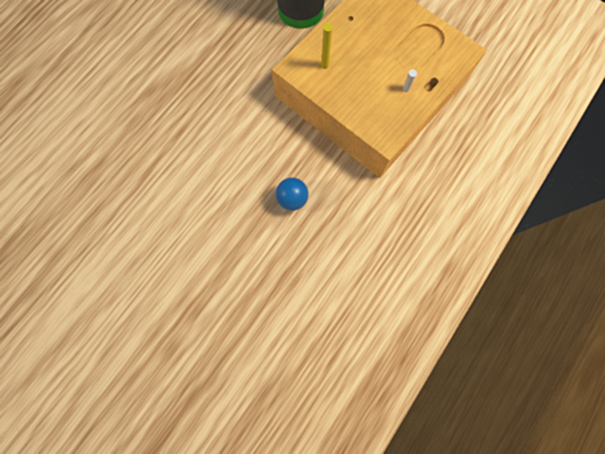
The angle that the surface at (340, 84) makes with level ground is 0°.
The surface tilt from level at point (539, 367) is 90°.
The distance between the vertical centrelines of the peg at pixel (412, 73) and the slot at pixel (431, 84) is 3 cm.
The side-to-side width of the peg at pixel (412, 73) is 1 cm.
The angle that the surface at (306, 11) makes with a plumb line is 0°.
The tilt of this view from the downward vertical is 14°.
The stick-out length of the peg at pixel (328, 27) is 6 cm.
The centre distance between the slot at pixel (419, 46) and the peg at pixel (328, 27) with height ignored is 12 cm.
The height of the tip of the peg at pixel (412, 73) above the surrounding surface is 3 cm.
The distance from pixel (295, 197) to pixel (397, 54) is 22 cm.
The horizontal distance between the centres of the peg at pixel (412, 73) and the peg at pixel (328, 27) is 10 cm.
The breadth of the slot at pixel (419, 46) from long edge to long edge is 4 cm.
